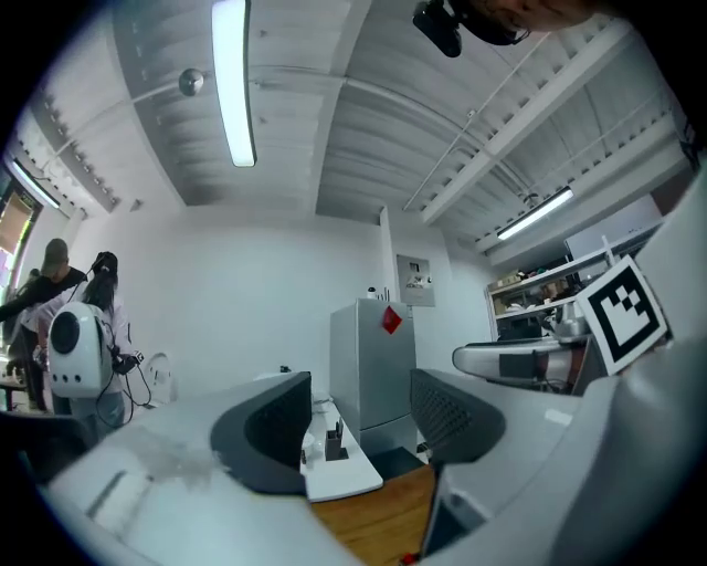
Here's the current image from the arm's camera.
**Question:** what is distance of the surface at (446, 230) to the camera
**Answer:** approx. 2.42 meters

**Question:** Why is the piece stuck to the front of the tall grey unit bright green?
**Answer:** It isn't green; the piece on the front of the tall grey unit is red.

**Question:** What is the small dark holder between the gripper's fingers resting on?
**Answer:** The dark holder is on a white tabletop.

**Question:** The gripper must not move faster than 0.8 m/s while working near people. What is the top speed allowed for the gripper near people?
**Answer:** The gripper may move at up to 0.8 m/s.

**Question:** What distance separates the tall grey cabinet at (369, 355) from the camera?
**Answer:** approx. 0.97 meters

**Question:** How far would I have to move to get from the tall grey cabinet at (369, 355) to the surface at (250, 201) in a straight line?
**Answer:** approx. 2.04 meters

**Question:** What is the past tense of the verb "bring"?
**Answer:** Brought

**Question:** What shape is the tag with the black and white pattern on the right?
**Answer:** Square

